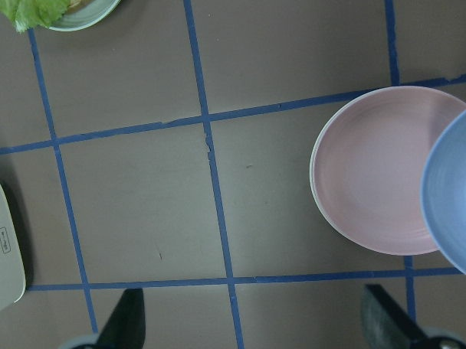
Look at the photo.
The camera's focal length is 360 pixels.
Measure how far the blue plate seen at (443, 196) is from the gripper's fingertips. (in centimetres) Digits only.
35.1

my fingertips and the pink plate seen at (371, 150): how far apart, in centimetres? Digits only.
34.3

